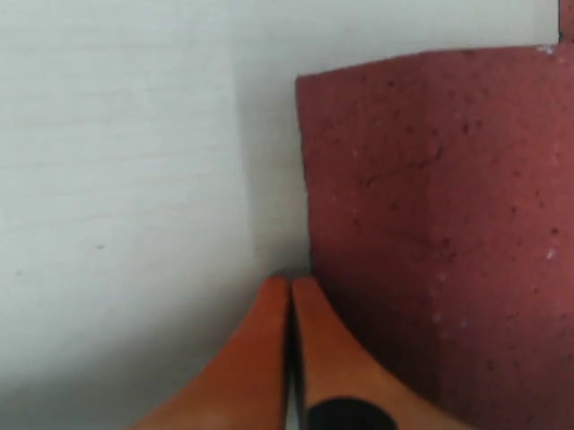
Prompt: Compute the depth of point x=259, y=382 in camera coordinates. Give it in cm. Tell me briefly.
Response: Point x=259, y=382 has a depth from the camera of 7.0 centimeters.

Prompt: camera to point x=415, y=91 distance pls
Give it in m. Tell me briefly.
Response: In this image, the depth of point x=415, y=91 is roughly 0.078 meters.

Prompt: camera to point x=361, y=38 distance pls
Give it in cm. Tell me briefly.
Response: The distance between the lens and point x=361, y=38 is 12.6 centimeters.

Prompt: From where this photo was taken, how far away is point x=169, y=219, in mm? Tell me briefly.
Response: Point x=169, y=219 lies at roughly 108 millimeters from the camera.

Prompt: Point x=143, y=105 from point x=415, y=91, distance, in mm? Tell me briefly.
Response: From point x=143, y=105 to point x=415, y=91 it is 61 millimeters.

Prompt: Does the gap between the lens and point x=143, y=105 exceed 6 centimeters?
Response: Yes.

